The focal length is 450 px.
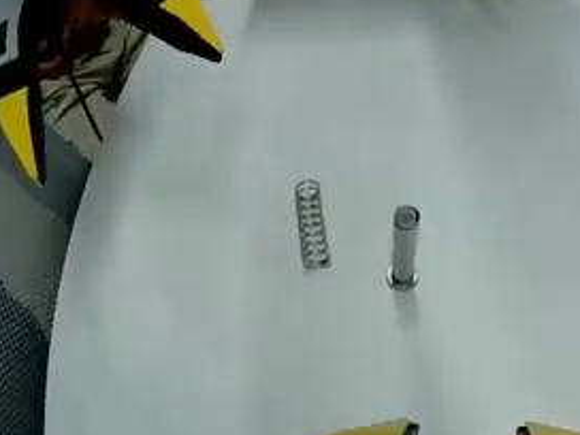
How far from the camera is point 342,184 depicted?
282 millimetres

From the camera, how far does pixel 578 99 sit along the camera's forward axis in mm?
300

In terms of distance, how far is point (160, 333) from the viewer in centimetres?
24.6

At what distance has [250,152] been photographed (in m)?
0.311

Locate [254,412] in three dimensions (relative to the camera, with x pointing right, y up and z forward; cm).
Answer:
(-2.3, -9.5, 21.2)

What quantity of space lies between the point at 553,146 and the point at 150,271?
0.284 metres

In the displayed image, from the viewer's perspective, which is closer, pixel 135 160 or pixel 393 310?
pixel 393 310

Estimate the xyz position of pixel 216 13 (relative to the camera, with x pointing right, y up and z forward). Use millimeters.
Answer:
(-91, 206, 437)

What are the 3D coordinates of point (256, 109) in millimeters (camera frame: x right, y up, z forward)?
(-28, 80, 336)

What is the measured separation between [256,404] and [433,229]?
14.0 centimetres

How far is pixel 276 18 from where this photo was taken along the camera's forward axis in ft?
1.354

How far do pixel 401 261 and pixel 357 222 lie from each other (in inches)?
2.16

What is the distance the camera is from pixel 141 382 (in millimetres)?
232

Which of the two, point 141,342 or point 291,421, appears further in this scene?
point 141,342

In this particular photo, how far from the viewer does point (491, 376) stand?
0.652 feet

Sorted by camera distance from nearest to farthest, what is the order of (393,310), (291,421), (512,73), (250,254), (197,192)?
(291,421) → (393,310) → (250,254) → (197,192) → (512,73)

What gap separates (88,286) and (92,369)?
2.15 inches

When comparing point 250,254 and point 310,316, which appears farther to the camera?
point 250,254

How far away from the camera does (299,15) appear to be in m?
0.410

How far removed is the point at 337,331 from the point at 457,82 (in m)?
0.219

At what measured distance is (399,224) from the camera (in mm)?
192

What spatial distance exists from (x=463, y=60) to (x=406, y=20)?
0.080 m

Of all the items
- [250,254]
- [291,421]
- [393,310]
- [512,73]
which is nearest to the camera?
[291,421]
